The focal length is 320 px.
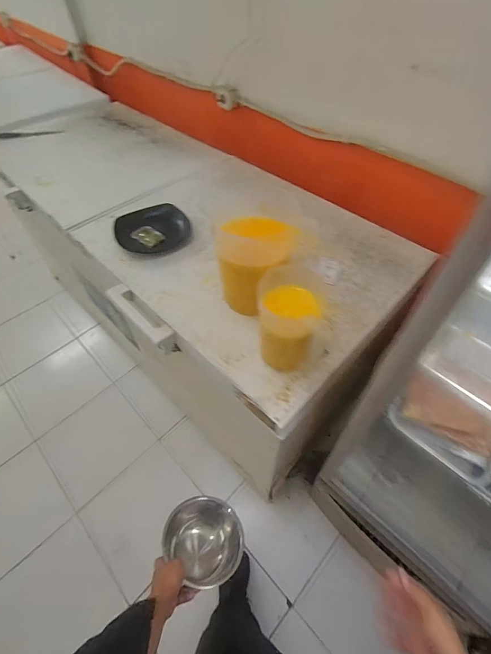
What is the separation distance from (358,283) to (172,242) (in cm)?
63.9

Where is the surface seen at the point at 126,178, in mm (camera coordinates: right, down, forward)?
(-691, -870, 1869)

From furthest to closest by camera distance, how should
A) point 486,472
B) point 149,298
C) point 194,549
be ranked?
point 149,298, point 194,549, point 486,472

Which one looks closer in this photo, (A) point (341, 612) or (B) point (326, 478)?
(B) point (326, 478)

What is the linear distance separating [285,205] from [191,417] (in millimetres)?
1221

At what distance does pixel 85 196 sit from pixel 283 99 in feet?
3.646

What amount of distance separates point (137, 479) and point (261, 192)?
1.537 m

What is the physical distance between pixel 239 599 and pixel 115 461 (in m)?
0.917

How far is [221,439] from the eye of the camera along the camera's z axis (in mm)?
1681

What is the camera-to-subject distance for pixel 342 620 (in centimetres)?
132.1

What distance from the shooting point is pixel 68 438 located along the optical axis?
195.1 cm

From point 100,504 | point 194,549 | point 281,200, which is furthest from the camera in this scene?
point 100,504

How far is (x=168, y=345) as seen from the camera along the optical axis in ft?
2.968

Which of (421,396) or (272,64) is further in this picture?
(272,64)

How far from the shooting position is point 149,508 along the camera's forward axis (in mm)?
1650

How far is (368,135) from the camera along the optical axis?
143.4 centimetres

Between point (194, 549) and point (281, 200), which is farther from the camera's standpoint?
point (281, 200)

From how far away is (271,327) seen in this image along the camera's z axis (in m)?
0.646

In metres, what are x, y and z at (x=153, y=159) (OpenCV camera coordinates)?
(-0.557, -1.019, 1.936)

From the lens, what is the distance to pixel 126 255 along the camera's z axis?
3.576ft

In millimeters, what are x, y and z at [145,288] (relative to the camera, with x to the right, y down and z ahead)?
(-304, -118, 995)

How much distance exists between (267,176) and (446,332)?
1.011m

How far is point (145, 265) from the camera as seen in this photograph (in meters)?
1.067
